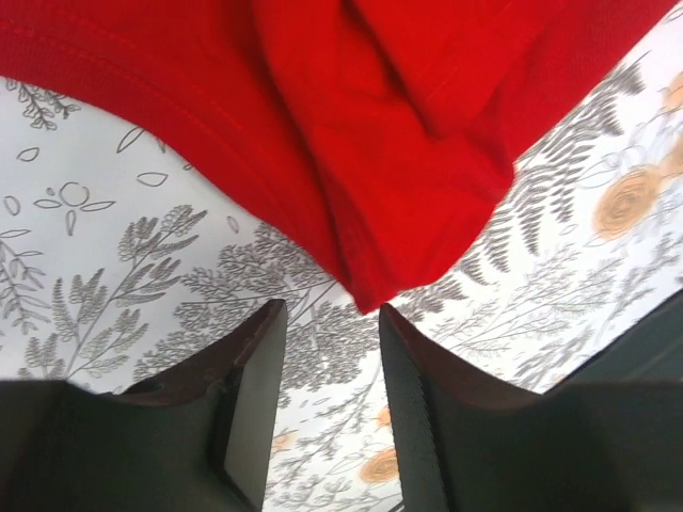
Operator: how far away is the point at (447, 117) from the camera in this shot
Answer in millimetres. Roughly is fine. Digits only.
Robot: 131
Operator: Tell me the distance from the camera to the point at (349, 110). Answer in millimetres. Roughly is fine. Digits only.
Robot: 126
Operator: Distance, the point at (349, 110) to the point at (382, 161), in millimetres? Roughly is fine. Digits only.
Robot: 21
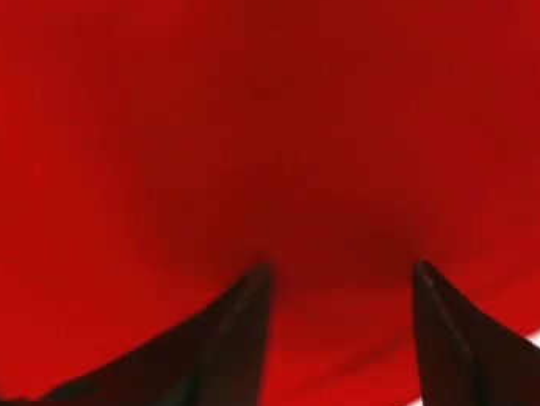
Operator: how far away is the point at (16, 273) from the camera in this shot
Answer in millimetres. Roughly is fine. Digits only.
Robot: 154
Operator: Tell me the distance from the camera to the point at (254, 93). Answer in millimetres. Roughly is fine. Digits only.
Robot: 128
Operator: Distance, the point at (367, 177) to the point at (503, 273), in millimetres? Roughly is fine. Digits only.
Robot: 48
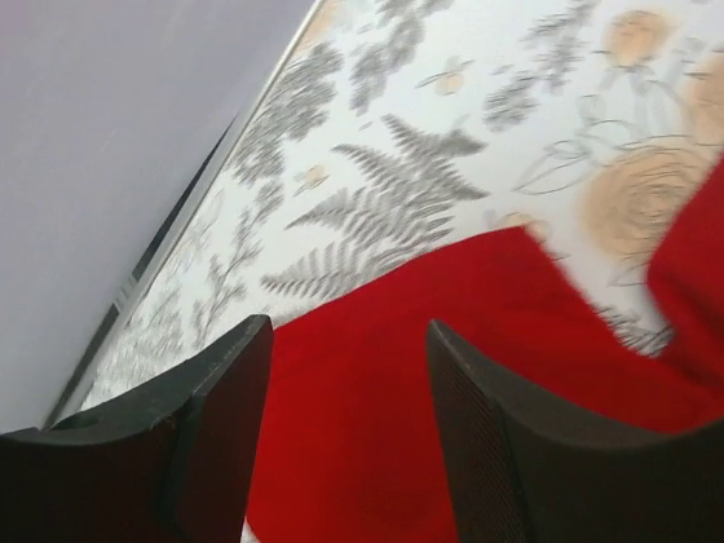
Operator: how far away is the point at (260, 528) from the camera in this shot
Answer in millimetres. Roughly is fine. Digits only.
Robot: 219
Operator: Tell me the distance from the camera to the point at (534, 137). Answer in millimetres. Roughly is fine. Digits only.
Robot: 180
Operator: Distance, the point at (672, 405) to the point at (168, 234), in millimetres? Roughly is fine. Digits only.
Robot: 265
